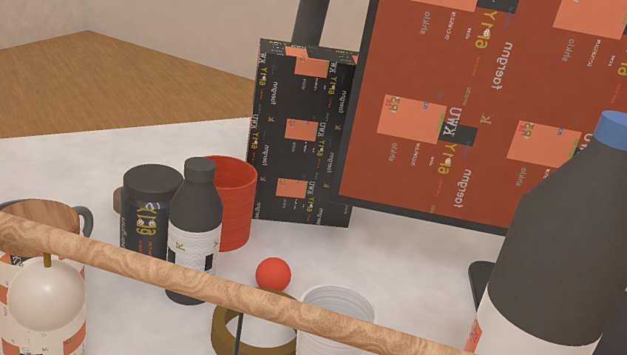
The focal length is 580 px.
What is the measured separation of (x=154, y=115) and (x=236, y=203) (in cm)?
219.7

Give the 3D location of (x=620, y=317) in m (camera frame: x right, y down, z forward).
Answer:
(0.370, 0.169, 0.699)

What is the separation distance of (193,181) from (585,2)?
0.397 m

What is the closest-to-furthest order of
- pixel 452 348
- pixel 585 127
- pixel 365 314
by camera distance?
1. pixel 452 348
2. pixel 365 314
3. pixel 585 127

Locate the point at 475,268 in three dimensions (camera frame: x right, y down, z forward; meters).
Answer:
(0.207, 0.116, 0.743)

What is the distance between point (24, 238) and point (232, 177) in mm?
447

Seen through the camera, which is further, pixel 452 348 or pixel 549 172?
pixel 549 172

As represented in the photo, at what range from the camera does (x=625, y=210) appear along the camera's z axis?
0.377 metres

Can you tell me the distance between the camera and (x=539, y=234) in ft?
1.290

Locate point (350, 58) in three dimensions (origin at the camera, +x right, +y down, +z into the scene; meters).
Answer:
(0.045, -0.145, 0.708)

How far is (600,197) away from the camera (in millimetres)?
376

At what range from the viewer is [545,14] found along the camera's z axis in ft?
1.753

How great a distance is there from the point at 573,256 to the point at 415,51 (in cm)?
26.2

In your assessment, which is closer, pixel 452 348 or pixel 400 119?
pixel 452 348

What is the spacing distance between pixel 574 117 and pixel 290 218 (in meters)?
0.373

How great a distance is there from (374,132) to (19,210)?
338mm

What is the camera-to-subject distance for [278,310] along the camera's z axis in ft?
0.912

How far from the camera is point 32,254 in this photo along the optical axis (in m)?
0.442

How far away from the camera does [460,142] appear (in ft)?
1.966

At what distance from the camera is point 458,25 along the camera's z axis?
0.547m

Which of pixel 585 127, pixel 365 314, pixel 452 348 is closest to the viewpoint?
pixel 452 348

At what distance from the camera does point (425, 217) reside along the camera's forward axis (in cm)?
64.3

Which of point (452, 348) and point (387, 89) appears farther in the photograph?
point (387, 89)
